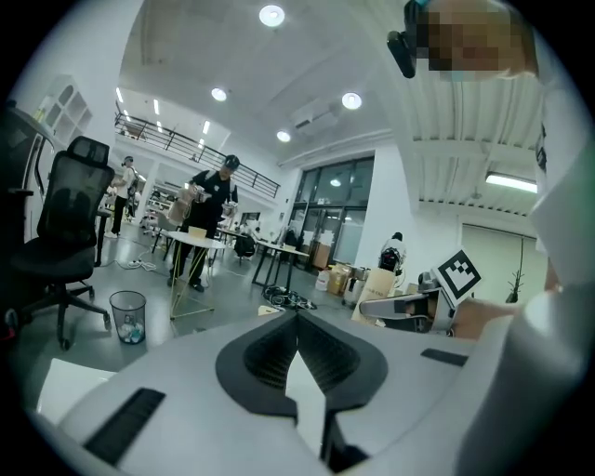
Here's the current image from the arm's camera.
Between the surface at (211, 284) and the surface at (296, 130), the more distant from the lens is the surface at (296, 130).
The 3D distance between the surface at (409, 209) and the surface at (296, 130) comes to 4.86 meters.
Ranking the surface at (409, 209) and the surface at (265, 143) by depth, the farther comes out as the surface at (265, 143).
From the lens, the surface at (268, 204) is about 6.70 meters away.
